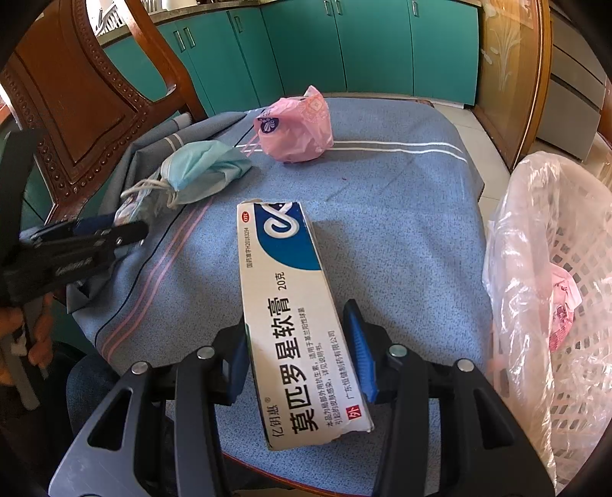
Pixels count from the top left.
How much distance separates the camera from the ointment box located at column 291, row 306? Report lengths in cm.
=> It's roughly 10.4 cm from the lens.
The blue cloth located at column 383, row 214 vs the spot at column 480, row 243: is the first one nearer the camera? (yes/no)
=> No
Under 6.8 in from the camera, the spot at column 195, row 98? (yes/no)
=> No
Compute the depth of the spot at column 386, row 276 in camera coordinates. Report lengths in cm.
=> Estimated at 12.8 cm.
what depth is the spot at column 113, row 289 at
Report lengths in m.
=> The spot at column 113, row 289 sits about 0.177 m away.
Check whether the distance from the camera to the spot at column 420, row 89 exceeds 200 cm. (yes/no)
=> No
